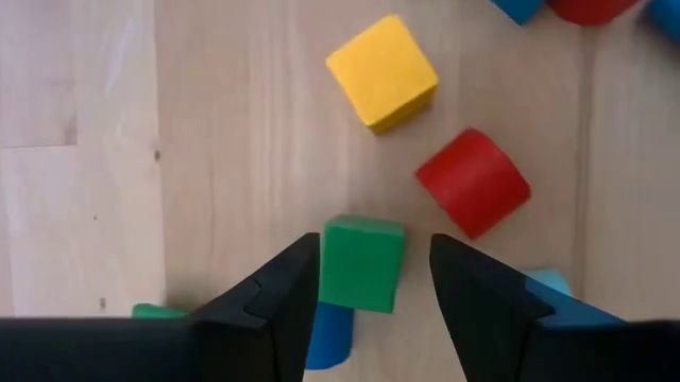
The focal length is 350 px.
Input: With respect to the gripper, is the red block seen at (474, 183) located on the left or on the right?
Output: Right
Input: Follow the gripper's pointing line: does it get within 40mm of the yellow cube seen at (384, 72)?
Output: No
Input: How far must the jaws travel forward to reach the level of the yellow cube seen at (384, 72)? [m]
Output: Approx. 0.030m
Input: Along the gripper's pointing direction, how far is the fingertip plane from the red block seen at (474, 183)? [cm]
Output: Approx. 2.4cm
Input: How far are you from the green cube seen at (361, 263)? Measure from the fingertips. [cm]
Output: Approx. 1.6cm
